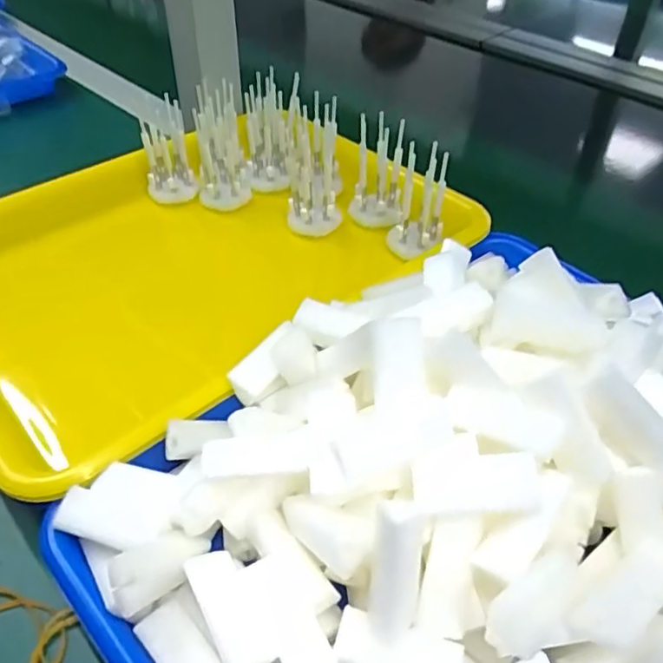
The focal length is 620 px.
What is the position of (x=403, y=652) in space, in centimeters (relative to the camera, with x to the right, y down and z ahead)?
(2.6, 11.6, 22.3)

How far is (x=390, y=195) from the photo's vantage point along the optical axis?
449 mm

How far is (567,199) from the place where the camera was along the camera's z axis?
1489 mm

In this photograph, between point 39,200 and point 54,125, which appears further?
point 54,125

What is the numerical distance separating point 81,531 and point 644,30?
129.7 centimetres

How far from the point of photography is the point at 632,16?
1.143 metres

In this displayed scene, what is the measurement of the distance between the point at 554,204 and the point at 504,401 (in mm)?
1386

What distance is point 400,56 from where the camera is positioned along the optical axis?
2.212m

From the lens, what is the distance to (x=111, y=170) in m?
0.472

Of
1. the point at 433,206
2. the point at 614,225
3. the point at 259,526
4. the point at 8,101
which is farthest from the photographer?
the point at 614,225

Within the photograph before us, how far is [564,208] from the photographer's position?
148.7 cm

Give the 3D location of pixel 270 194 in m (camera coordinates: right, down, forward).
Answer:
(-0.048, -0.107, 0.483)

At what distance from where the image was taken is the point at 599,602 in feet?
0.721

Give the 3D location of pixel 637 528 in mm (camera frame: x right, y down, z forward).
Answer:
(119, 77, 239)

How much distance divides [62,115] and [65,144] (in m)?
0.030

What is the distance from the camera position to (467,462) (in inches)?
9.17

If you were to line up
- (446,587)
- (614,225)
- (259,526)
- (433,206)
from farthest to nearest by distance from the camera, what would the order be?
(614,225) > (433,206) > (259,526) > (446,587)

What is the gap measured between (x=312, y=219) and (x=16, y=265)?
216 mm

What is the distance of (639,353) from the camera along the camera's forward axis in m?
0.261

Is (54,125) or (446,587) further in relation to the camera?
(54,125)

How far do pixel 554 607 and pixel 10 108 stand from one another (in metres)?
0.661
